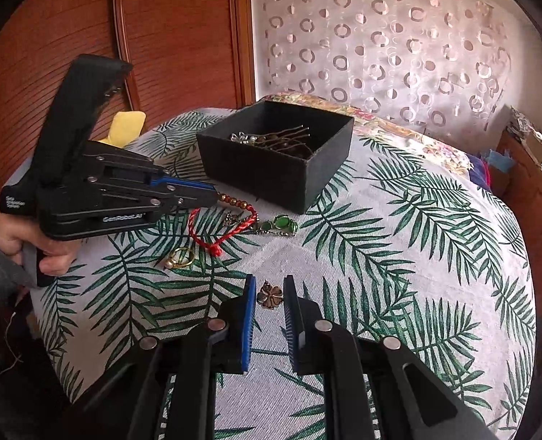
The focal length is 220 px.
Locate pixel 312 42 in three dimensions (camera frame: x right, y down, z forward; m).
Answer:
(0.376, -1.607, 1.506)

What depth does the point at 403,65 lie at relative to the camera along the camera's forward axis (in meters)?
1.247

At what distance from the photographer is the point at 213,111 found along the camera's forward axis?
431 millimetres

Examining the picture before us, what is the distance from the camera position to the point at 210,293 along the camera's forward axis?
149mm

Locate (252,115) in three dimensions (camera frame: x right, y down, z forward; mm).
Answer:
(-24, -137, 269)

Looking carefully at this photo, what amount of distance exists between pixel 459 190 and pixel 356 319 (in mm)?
247

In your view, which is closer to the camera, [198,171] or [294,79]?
[198,171]

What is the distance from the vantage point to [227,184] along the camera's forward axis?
23.3cm

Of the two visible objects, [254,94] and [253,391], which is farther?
[254,94]

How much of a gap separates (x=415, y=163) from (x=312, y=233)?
21.4 centimetres

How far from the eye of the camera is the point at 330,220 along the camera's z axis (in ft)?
0.637

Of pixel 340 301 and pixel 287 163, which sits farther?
pixel 287 163

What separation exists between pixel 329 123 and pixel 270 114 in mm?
86

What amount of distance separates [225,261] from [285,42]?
2.257m

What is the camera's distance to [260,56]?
182.7 cm

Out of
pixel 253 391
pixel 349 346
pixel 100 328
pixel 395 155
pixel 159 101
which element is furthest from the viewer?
pixel 159 101

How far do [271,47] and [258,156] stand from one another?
7.400ft

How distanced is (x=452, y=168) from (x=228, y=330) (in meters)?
1.209

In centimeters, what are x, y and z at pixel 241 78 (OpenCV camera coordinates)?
(-18.5, -90.1, 120.4)

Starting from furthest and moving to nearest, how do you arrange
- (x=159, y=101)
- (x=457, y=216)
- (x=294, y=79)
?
1. (x=294, y=79)
2. (x=159, y=101)
3. (x=457, y=216)

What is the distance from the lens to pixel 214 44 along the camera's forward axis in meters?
0.895

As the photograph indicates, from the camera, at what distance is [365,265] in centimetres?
15.9

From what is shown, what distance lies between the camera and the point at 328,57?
61.13 inches
